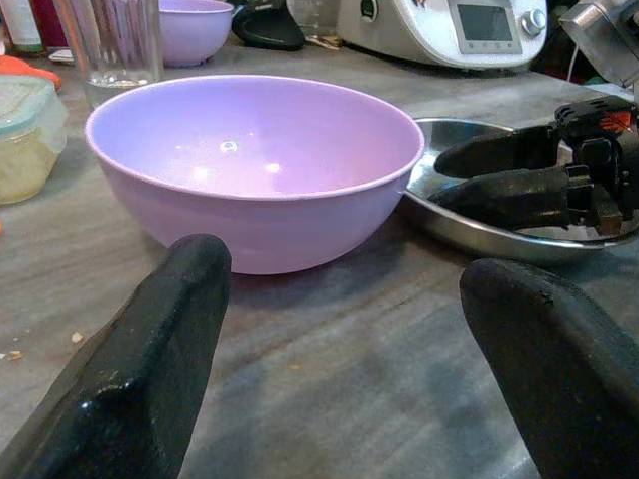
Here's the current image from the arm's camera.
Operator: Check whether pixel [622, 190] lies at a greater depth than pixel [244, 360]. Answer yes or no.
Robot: yes
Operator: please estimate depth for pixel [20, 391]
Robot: around 13.5 centimeters
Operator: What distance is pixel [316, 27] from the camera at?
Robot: around 70.5 centimeters
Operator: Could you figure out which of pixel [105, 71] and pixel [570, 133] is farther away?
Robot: pixel [105, 71]
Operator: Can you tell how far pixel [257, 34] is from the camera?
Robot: around 60.1 centimeters
